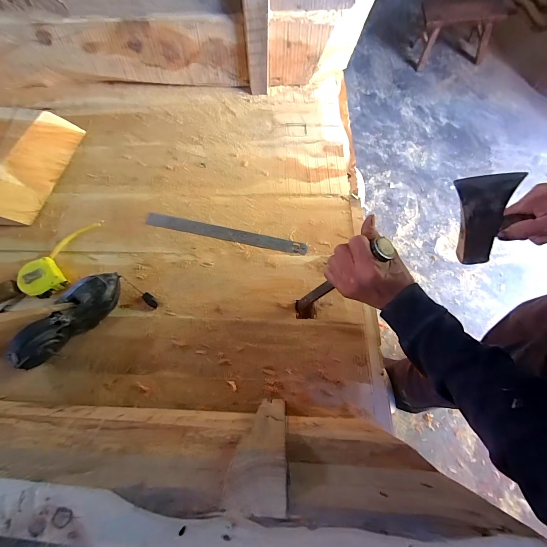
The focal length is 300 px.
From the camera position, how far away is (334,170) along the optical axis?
2.258 feet

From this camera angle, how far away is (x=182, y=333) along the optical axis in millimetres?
549

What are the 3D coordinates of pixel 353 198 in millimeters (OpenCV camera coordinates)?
(175, -163, 666)

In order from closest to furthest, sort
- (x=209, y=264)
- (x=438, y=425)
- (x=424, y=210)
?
(x=209, y=264)
(x=438, y=425)
(x=424, y=210)

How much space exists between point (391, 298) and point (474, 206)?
6.89 inches

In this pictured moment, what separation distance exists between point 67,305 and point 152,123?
0.47m

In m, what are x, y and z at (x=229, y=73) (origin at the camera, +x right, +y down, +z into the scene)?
(-0.108, -0.483, 0.738)

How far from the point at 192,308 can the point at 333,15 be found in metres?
0.70

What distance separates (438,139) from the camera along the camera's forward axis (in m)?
1.59

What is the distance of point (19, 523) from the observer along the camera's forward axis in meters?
0.29

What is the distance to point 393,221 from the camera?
4.661 feet

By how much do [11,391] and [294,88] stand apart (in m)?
0.87

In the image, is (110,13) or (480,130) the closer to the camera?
(110,13)

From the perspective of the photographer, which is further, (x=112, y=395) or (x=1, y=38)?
(x=1, y=38)

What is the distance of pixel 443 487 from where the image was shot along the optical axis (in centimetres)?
32.3

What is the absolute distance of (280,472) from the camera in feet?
0.97

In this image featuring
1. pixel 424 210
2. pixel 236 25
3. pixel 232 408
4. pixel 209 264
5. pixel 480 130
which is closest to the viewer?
pixel 232 408

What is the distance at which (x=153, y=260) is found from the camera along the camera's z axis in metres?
0.60

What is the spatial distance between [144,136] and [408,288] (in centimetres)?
66.0

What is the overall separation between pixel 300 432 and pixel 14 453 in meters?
0.34

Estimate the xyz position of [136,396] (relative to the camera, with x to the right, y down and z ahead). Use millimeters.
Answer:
(-229, 206, 509)

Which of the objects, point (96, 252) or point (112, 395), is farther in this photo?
point (96, 252)

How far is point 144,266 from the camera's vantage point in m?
0.60
